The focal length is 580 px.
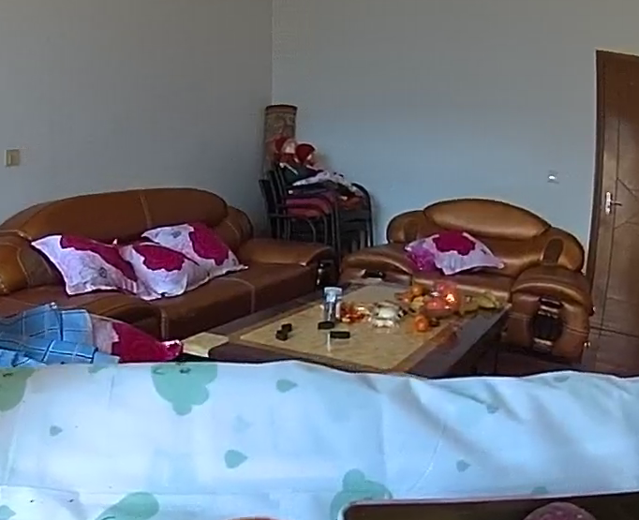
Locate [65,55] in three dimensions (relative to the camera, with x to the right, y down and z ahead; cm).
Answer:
(-135.6, -122.1, 286.5)

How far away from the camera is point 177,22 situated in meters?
3.686

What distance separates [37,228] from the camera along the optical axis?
250.8cm

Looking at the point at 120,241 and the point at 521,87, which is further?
the point at 521,87

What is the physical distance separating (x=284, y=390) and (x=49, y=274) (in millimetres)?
2252

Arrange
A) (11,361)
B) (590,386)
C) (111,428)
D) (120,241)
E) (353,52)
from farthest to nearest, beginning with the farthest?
(353,52) → (120,241) → (11,361) → (590,386) → (111,428)

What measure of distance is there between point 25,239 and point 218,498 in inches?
96.89

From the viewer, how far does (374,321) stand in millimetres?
1975

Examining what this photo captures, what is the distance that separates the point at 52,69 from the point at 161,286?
1422 millimetres

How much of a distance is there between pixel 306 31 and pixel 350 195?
5.088 feet

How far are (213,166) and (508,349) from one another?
7.844 feet

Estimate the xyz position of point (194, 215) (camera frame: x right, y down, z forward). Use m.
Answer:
(-0.757, -0.285, 3.480)

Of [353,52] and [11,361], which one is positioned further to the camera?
[353,52]

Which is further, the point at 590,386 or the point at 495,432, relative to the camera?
the point at 590,386

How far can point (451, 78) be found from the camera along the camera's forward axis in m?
4.220

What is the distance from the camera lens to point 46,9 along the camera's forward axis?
270.5 cm

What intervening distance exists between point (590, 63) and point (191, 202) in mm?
3068

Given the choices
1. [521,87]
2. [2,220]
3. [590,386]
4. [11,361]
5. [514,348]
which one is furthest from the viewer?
[521,87]

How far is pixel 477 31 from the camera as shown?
410.6 centimetres

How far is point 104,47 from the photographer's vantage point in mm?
3121

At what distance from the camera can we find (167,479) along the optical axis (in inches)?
12.41

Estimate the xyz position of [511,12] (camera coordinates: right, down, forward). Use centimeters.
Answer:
(147.9, -197.9, 399.2)

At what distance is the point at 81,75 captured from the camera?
2.982 metres
